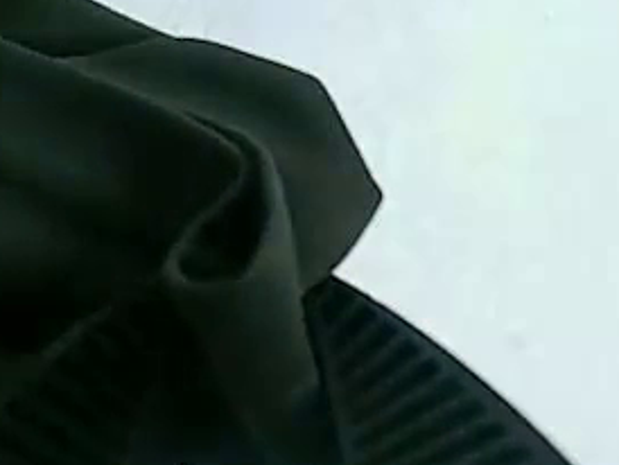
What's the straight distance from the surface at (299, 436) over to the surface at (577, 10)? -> Roughly 23.7 centimetres
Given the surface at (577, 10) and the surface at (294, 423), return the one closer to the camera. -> The surface at (294, 423)
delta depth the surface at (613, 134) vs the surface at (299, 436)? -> Roughly 20.9 centimetres
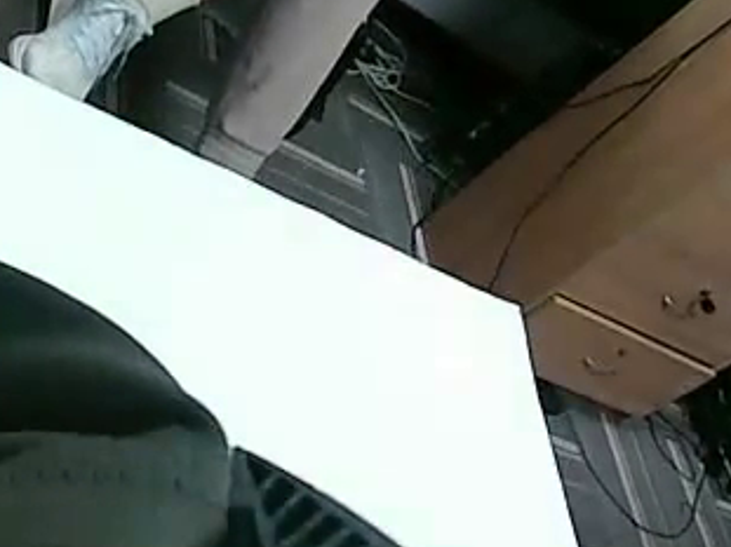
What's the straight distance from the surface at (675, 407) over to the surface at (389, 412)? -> Roughly 230.2 centimetres
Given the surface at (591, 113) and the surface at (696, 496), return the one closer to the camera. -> The surface at (591, 113)
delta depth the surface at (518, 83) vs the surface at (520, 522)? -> Roughly 213.7 centimetres
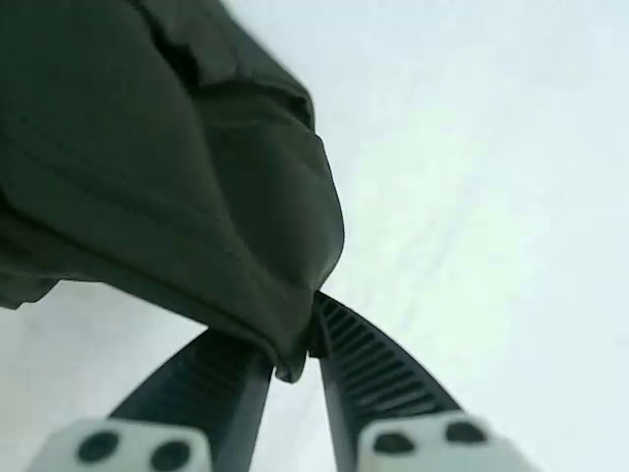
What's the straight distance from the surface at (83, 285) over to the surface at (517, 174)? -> Roughly 19.0 centimetres
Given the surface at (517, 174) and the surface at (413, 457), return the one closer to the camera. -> The surface at (413, 457)
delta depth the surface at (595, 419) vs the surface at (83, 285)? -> Roughly 6.0 centimetres
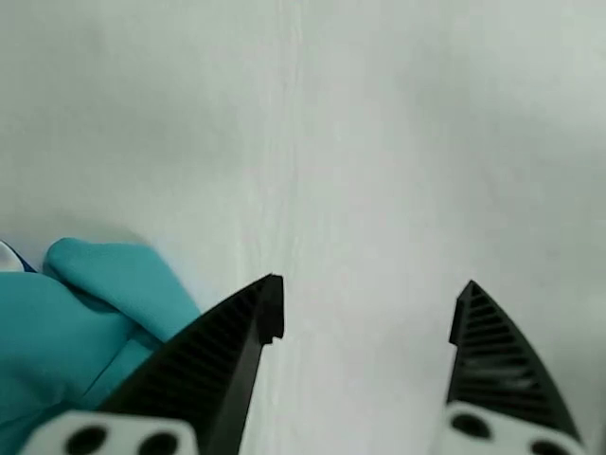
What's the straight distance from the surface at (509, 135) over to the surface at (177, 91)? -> Roughly 18.4 centimetres
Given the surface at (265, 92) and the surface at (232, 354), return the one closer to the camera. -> The surface at (232, 354)
